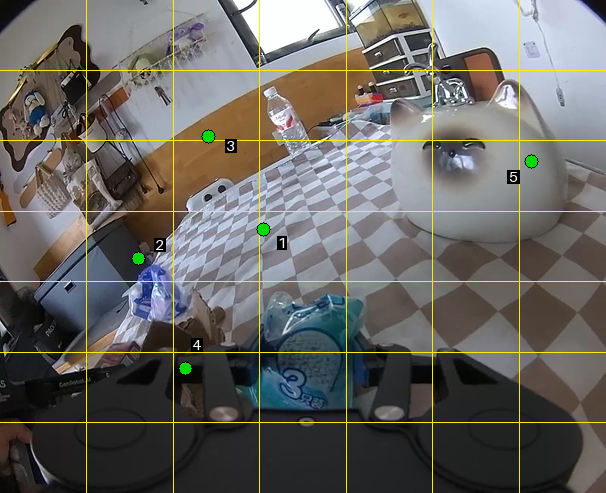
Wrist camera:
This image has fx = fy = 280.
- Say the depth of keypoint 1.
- 16.9 inches
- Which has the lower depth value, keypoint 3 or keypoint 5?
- keypoint 5
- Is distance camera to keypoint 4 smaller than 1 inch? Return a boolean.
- false
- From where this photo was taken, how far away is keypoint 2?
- 55.4 inches
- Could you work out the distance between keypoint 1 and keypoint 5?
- 14.4 inches
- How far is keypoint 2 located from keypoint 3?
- 31.0 inches
